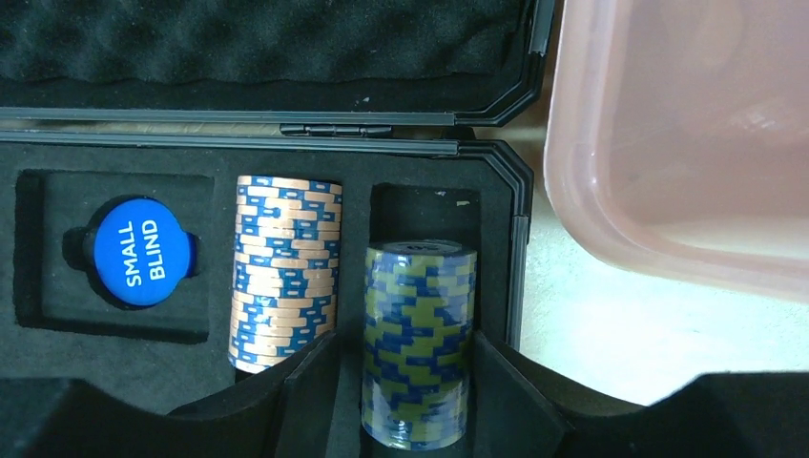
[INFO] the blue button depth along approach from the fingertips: 5.1 cm
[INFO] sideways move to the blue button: left by 11.8 cm
